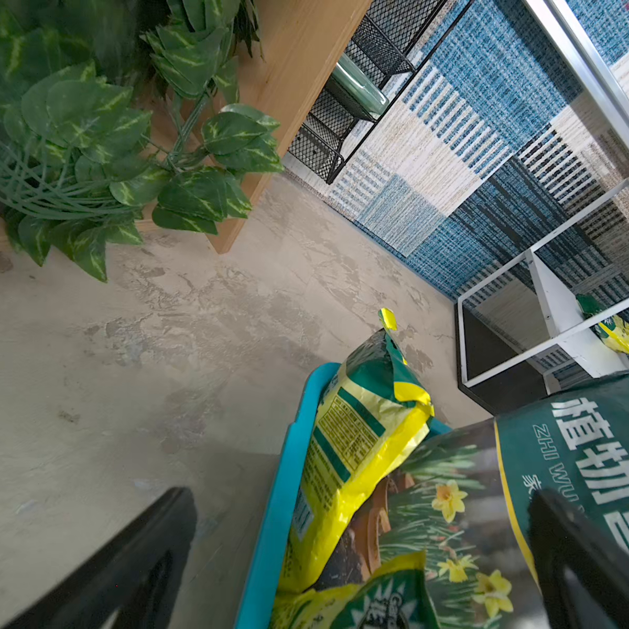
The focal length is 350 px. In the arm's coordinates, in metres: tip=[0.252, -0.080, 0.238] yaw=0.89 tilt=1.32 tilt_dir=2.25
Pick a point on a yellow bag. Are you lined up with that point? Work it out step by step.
Yellow bag: at (373, 413)
Spot straight below the gripper: (140, 600)
Error right in the picture ≈ 0.064 m
Error up in the picture ≈ 0.077 m
Picture right, in the arm's axes = (cos(yaw), sin(yaw)) = (cos(0.89), sin(0.89)) = (0.629, 0.777)
Picture up, in the arm's axes = (-sin(yaw), cos(yaw)) = (-0.777, 0.629)
Move = error right × picture right + error up × picture up = 0.064 × (0.629, 0.777) + 0.077 × (-0.777, 0.629) = (-0.020, 0.098) m
Target = tip + move = (0.252, -0.080) + (-0.020, 0.098) = (0.232, 0.018) m
Length of the move = √((-0.020)² + 0.098²) = 0.100 m
Lined up (within 0.02 m)? 0.100 ≥ 0.02, so no
